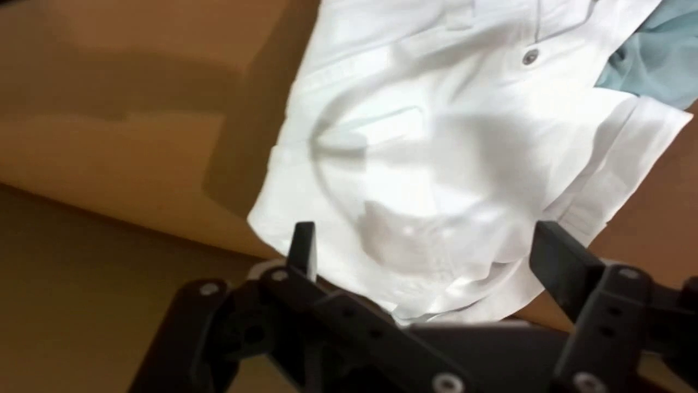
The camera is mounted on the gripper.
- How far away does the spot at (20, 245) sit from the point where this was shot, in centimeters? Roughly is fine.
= 35
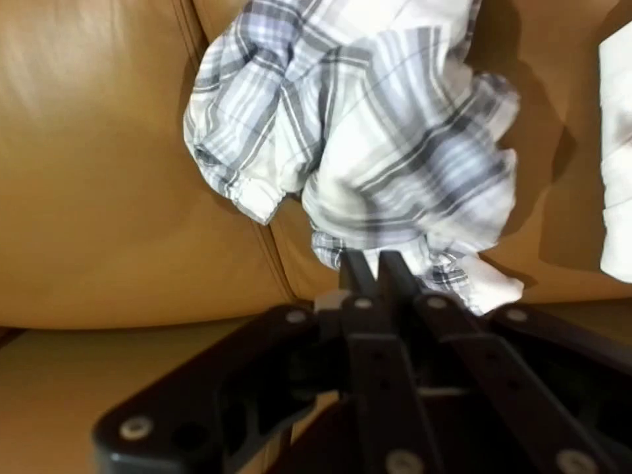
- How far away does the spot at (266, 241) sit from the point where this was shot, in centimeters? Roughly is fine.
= 57
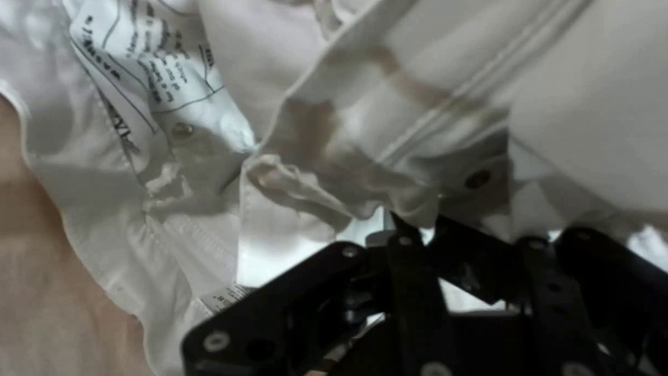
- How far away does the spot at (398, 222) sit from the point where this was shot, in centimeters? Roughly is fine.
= 14
